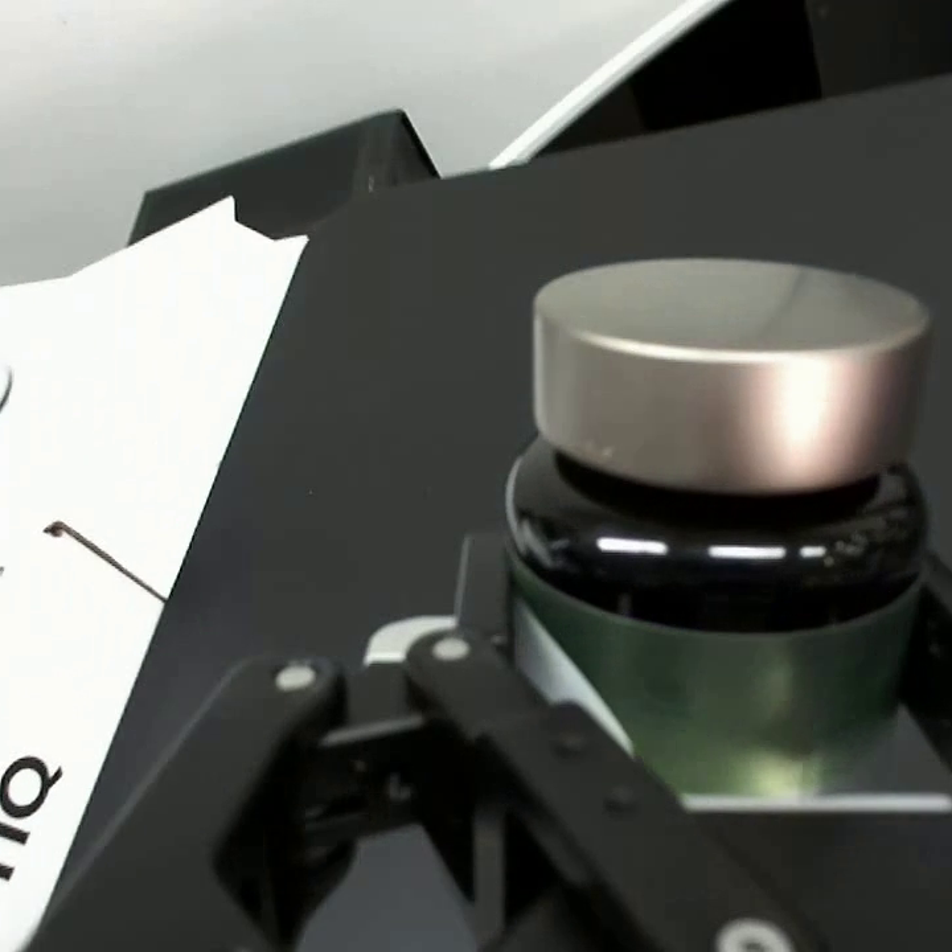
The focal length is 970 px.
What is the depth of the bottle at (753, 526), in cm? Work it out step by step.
Real span ≈ 5.9 cm
Edge pixels: (506, 524), (925, 529)
Apparent span = sqrt((925 - 506)^2 + (529 - 524)^2) = 419 px
Distance = focal length * real span / apparent span = 970 * 5.9 / 419 = 13.7 cm
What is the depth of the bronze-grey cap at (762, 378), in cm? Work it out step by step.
Real span ≈ 5.3 cm
Edge pixels: (534, 363), (921, 389)
Apparent span = sqrt((921 - 534)^2 + (389 - 363)^2) = 388 px
Distance = focal length * real span / apparent span = 970 * 5.3 / 388 = 13.2 cm
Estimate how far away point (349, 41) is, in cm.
132.3
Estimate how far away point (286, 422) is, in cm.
61.5
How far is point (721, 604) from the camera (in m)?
0.13
